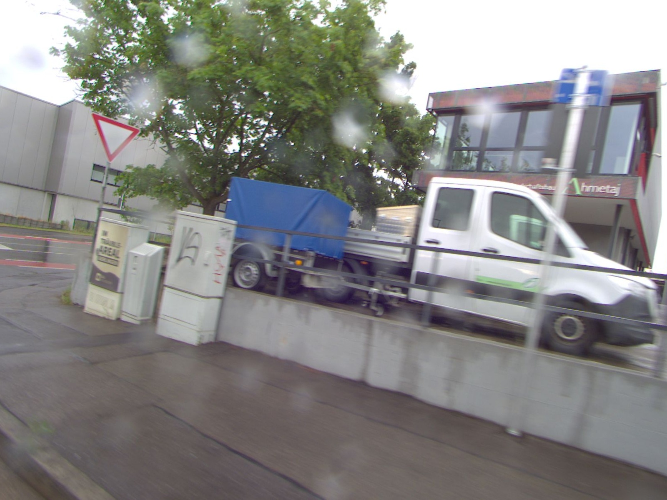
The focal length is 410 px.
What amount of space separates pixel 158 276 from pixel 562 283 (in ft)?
18.4

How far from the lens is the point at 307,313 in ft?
15.7

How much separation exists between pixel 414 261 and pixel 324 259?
157cm

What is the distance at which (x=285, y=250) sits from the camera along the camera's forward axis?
210 inches

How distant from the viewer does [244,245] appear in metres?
5.93

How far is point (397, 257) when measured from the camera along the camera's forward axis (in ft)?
21.6

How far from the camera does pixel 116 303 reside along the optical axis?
6.08 metres

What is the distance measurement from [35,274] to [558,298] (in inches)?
476

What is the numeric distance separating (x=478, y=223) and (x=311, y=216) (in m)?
2.48

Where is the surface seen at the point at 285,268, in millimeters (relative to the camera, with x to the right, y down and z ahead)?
(-589, 222, 5136)

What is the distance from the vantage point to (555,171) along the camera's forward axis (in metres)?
3.64

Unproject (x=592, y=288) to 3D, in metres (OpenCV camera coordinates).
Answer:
(3.35, 0.49, 5.17)

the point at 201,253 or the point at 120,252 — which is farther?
the point at 120,252

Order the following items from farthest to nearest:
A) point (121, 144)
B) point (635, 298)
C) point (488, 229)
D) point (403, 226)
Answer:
1. point (121, 144)
2. point (403, 226)
3. point (488, 229)
4. point (635, 298)

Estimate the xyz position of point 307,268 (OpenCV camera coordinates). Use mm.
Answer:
(-355, 245, 5757)

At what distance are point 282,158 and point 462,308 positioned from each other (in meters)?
7.12

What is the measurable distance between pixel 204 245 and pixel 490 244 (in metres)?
3.96

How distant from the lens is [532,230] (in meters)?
5.57

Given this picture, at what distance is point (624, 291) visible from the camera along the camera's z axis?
5003 mm

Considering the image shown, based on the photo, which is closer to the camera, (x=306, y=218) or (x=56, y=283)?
(x=306, y=218)

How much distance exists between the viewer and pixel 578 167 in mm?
3580

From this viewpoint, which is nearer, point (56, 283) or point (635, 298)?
point (635, 298)

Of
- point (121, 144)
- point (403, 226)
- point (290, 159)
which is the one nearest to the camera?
point (403, 226)
